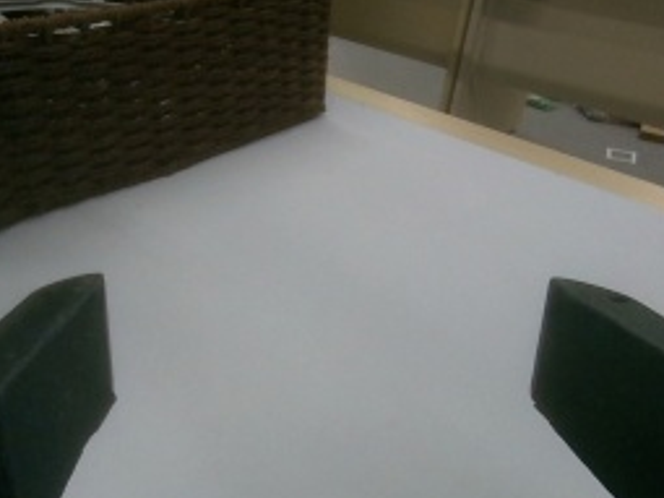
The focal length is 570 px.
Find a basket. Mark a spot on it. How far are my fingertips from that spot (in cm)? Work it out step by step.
Where the fingertips would meet: at (314, 299), depth ~ 11.2 cm
Basket: at (58, 116), depth ~ 35.8 cm
Forward = object depth - fingertip depth = 35.8 - 11.2 = 24.6 cm
Right of the fingertips ~ -14.3 cm
Down from the fingertips ~ -10.2 cm
Distance = sqrt(forward**2 + right**2 + down**2) = sqrt(24.6**2 + (-14.3)**2 + (-10.2)**2) = 30.2 cm
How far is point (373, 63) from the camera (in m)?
2.478
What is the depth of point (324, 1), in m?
0.472
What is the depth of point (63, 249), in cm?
34.8
